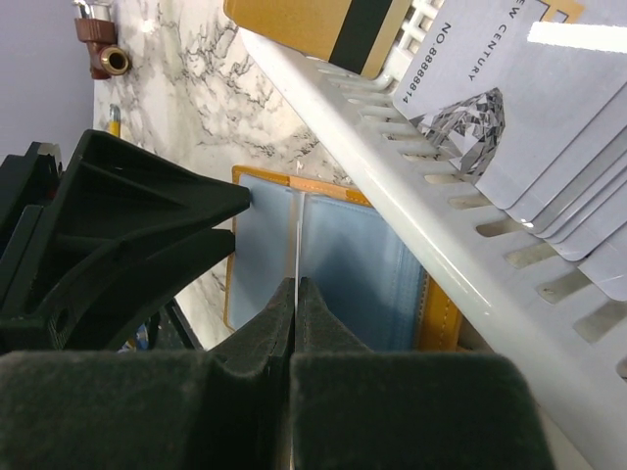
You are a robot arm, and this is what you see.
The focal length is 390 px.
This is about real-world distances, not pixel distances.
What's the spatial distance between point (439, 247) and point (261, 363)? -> 1.7 in
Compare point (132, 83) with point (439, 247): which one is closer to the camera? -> point (439, 247)
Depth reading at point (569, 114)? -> 3.4 in
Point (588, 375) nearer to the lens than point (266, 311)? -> yes
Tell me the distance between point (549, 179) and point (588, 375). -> 1.8 in
